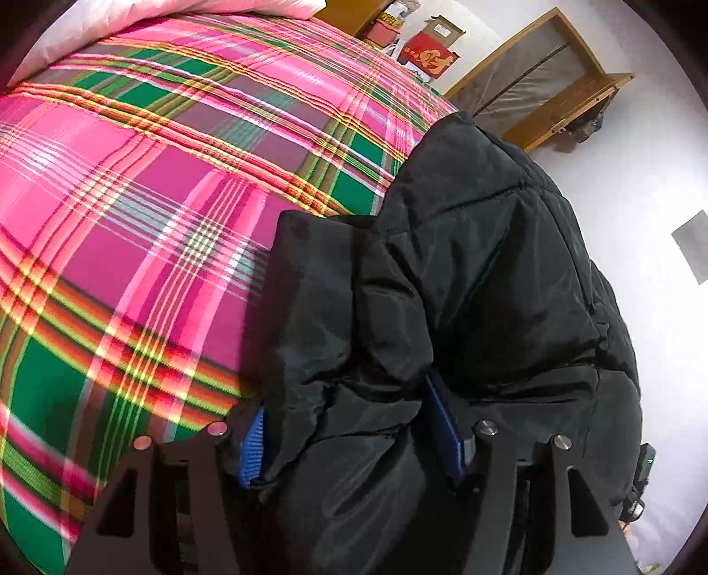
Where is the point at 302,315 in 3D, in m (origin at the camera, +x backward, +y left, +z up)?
(-0.096, 0.017, -0.004)

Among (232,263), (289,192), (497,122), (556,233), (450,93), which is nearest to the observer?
(556,233)

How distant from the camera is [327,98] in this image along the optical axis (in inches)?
9.12

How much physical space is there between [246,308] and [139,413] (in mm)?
65

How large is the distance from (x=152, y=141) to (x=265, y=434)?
171 millimetres

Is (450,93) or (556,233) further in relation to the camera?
(450,93)

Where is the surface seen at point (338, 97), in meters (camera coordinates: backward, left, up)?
(-0.248, 0.013, 0.237)

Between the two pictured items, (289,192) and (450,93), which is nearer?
(289,192)

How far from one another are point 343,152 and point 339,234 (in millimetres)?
129

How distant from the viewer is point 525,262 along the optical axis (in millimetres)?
89

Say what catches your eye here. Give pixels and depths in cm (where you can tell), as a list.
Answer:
- black jacket (465, 288): 9.7 cm
- bed (132, 186): 9.7 cm
- pale pink pillow (110, 13)
- red box (429, 55)

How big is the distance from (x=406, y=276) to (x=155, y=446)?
0.101 m

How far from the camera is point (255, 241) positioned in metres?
0.128

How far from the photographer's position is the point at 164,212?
10.4 cm

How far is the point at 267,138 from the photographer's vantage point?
16.1 centimetres

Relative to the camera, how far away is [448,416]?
3.00 inches

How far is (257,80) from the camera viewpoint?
0.184 m

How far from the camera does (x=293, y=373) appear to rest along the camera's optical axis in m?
0.089
